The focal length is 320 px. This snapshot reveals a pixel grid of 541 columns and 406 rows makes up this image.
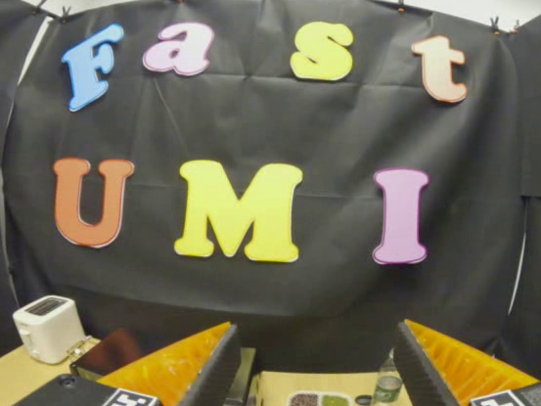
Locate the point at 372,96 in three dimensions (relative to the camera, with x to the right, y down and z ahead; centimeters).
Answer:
(28.6, -35.4, 82.8)

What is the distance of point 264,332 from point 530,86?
4.068 feet

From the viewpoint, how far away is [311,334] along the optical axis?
82.2cm

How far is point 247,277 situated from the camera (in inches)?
33.15

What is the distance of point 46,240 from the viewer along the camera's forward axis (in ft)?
2.772

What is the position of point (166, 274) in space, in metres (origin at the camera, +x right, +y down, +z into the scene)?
(-0.304, 0.230, 0.852)

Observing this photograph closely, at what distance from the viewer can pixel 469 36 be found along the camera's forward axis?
2.652ft

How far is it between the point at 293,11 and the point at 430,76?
0.516 metres

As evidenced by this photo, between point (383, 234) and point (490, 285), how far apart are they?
1.388 feet

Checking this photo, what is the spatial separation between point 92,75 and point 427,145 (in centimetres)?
109.6

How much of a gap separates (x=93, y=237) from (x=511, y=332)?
135.5cm

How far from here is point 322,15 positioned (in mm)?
854

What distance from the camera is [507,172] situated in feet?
2.564

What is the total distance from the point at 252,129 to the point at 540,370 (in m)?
1.172

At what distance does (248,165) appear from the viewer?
85.4 cm

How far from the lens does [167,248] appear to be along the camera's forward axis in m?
0.856

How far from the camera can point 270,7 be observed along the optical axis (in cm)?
86.9

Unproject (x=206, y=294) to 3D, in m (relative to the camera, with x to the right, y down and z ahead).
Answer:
(-0.186, 0.293, 0.847)
